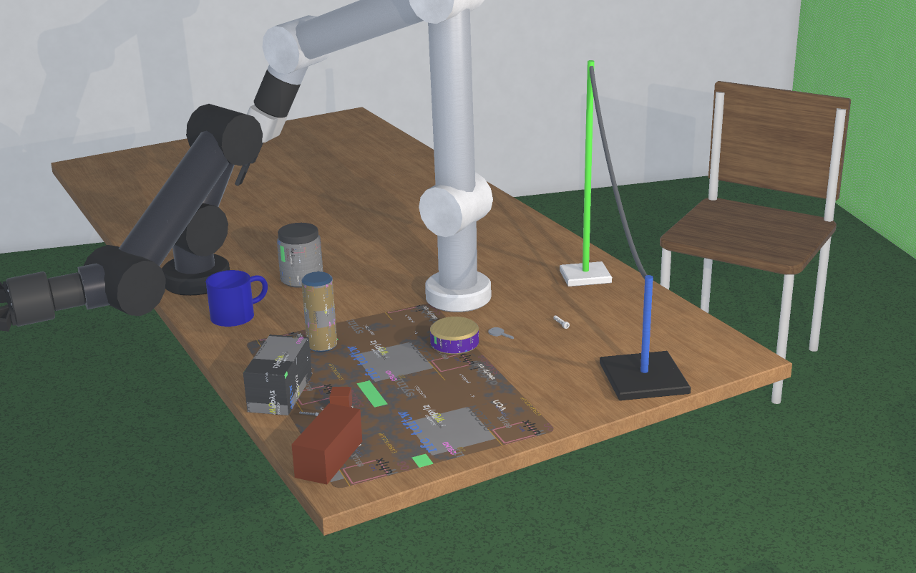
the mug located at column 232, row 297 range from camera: 2.20 m.
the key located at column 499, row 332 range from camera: 2.18 m.
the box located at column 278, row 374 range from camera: 1.91 m.
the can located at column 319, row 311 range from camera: 2.09 m.
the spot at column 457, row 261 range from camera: 2.24 m.
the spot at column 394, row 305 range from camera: 2.29 m.
